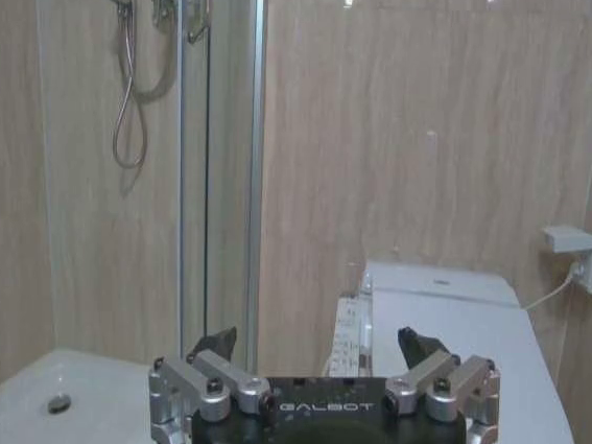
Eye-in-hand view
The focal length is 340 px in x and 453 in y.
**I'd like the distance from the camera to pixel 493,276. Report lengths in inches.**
About 38.8 in.

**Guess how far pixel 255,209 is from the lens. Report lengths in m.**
1.183 m.

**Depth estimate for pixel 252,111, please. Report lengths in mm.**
1134 mm, roughly.

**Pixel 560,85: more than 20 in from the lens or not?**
yes

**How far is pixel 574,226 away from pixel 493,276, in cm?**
Around 28.2 cm, point to point.

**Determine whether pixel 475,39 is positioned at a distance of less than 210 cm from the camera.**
yes

